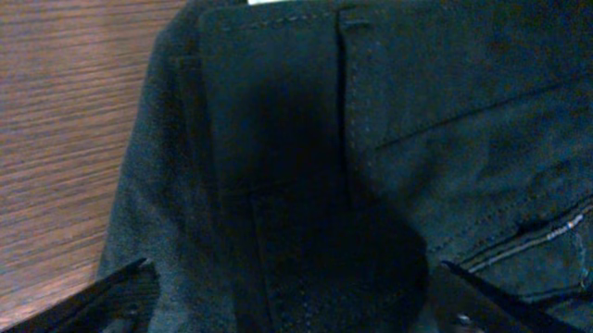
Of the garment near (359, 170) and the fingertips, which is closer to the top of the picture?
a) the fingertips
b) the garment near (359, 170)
b) the garment near (359, 170)
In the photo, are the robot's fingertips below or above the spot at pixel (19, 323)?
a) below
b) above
b) above
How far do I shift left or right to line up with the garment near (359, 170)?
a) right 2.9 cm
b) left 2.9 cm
a) right 2.9 cm
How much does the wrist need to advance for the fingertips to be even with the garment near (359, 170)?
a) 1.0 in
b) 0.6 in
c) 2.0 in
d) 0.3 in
c) 2.0 in
